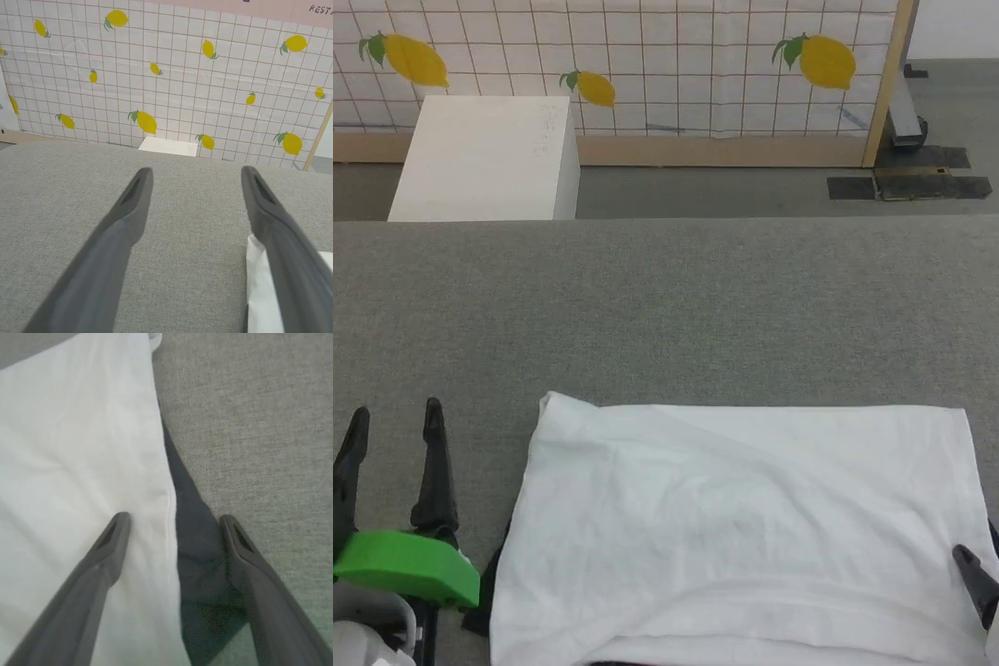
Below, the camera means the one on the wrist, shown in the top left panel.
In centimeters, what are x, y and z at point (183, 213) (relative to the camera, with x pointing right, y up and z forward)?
(2.1, -6.0, 29.1)

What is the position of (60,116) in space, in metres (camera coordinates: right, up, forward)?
(-0.453, 0.215, 1.009)

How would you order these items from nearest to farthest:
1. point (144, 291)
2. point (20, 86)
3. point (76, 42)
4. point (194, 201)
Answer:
point (144, 291), point (194, 201), point (76, 42), point (20, 86)

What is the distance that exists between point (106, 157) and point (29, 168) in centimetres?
12.0

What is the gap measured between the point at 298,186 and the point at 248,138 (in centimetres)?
56.8

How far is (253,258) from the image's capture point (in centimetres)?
23.7

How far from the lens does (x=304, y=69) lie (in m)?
0.726

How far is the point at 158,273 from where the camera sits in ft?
0.735

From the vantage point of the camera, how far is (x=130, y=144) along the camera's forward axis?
1016 mm

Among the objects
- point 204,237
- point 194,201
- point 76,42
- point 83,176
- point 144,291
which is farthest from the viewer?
point 76,42

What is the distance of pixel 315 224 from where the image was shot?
0.282 metres

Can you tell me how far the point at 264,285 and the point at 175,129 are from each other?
2.558 feet

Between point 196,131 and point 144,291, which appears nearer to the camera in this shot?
point 144,291

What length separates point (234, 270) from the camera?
22.5 centimetres

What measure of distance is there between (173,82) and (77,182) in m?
0.615

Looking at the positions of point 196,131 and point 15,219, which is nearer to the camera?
point 15,219

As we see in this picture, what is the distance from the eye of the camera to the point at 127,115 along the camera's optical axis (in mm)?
947

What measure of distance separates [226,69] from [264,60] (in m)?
0.132

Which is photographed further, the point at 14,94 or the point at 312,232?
the point at 14,94

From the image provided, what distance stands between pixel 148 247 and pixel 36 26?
0.926 m

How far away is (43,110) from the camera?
3.306ft

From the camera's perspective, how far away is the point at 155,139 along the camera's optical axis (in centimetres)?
96.9

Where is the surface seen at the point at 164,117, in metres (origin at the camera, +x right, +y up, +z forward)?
(-0.009, 0.199, 0.920)
